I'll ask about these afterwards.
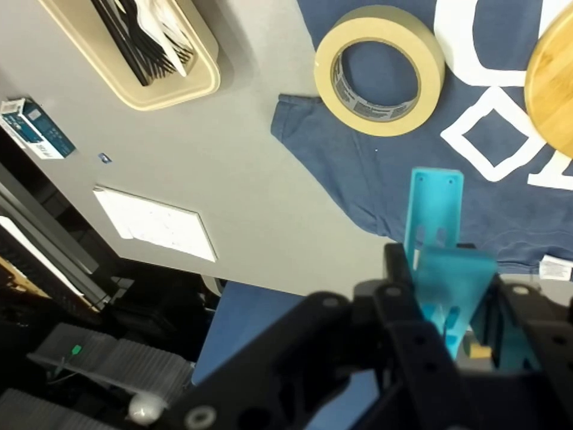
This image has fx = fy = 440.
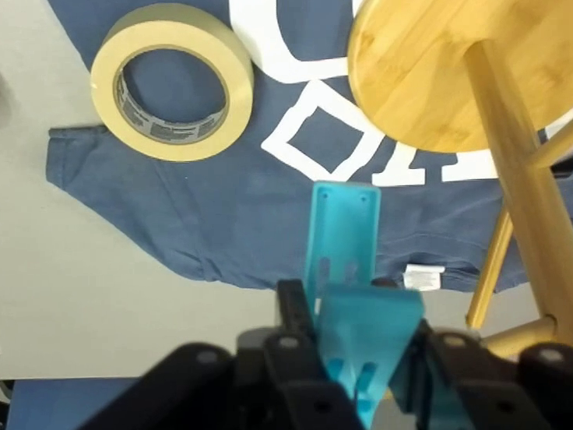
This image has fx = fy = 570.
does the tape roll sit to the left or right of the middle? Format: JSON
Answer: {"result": "left"}
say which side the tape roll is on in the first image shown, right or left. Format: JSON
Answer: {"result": "right"}
